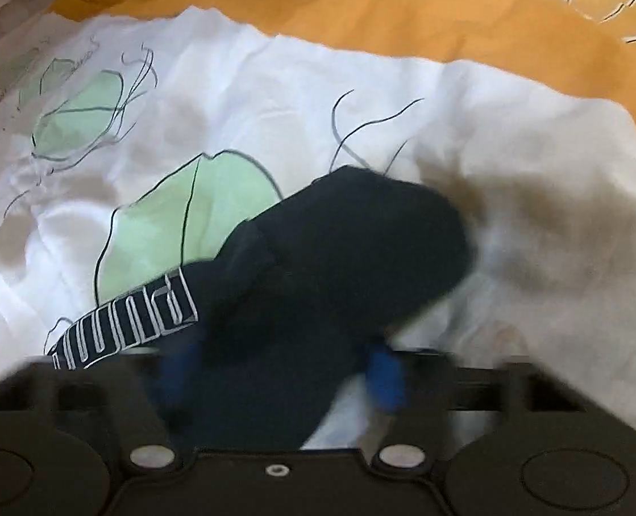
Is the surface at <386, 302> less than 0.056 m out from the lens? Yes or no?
no

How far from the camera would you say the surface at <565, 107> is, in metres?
0.138

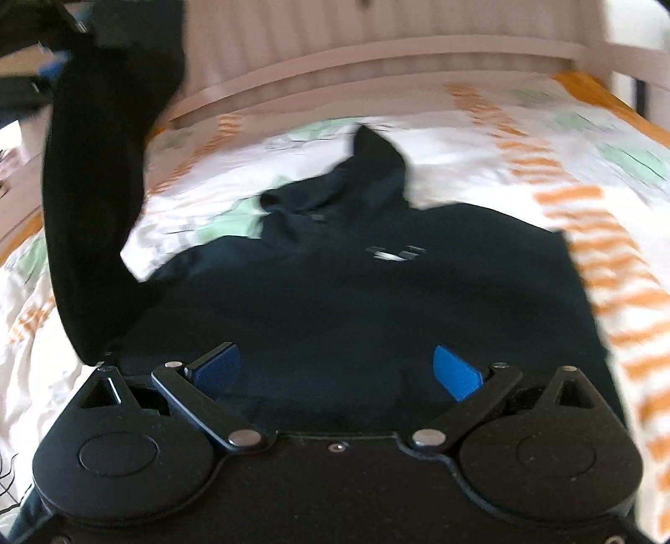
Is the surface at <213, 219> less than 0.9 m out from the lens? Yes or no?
yes

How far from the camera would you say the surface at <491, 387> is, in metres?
0.074

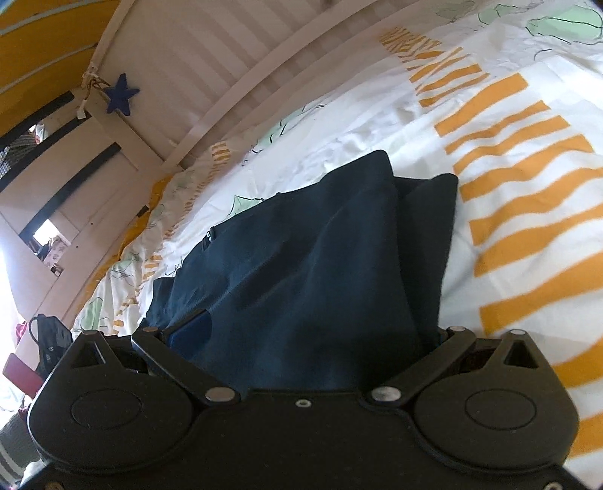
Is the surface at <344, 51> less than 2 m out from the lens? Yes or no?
yes

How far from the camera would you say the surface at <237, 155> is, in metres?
1.021

